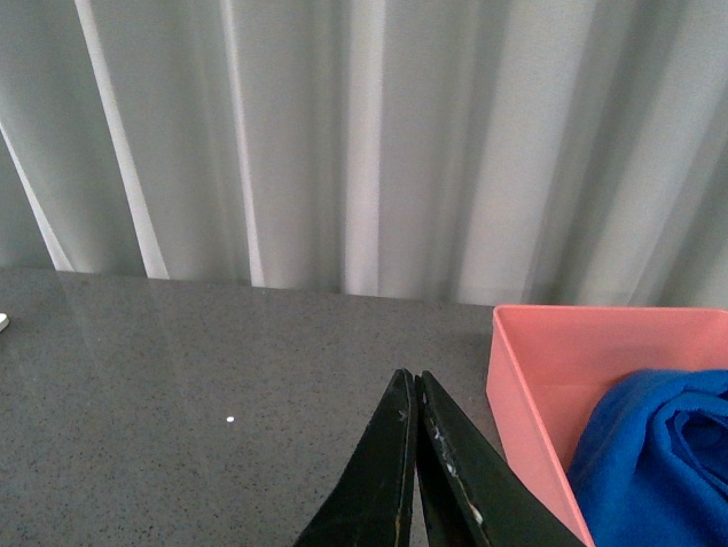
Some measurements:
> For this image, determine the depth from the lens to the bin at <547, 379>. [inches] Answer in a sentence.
The camera is separated from the bin at <547, 379> by 19.8 in.
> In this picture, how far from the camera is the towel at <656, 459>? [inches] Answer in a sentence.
The towel at <656, 459> sits 13.3 in from the camera.
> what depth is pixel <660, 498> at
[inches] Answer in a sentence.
Measured from the camera, pixel <660, 498> is 13.4 in away.
